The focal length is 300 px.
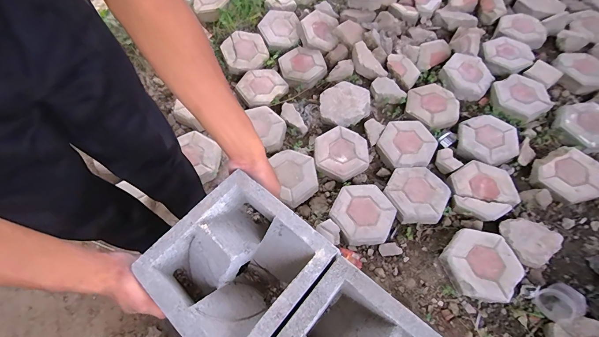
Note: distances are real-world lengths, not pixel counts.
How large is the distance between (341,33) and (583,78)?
40.71 inches

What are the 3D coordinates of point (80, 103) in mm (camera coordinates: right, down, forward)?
(-355, -105, 482)

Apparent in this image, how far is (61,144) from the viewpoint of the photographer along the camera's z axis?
518 millimetres

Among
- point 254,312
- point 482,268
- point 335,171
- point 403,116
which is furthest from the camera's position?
point 403,116

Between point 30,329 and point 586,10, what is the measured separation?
9.095 feet

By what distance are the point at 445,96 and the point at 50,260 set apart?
1311 millimetres

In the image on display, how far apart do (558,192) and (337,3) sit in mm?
1235

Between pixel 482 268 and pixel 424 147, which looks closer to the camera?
pixel 482 268

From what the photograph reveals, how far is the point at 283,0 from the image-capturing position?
1.484 metres

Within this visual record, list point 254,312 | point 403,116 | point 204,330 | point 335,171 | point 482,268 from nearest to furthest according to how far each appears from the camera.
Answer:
point 204,330, point 254,312, point 482,268, point 335,171, point 403,116

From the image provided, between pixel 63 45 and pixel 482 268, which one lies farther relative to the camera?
pixel 482 268

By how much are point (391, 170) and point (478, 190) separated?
0.296 m

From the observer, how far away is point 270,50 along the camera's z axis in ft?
4.566

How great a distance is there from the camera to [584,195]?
100.6 cm

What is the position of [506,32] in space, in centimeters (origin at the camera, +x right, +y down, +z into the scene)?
(99.8, -65.6, 143.4)

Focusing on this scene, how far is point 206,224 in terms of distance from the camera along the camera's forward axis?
0.424 metres

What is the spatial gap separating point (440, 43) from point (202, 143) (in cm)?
114.6

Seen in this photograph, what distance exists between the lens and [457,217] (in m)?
1.019

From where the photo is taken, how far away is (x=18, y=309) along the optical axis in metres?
0.938

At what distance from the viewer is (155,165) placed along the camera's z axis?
66.2 centimetres

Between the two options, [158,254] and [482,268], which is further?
[482,268]

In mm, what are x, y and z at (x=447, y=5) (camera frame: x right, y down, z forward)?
(733, -811, 1478)

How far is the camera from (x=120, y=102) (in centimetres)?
53.4
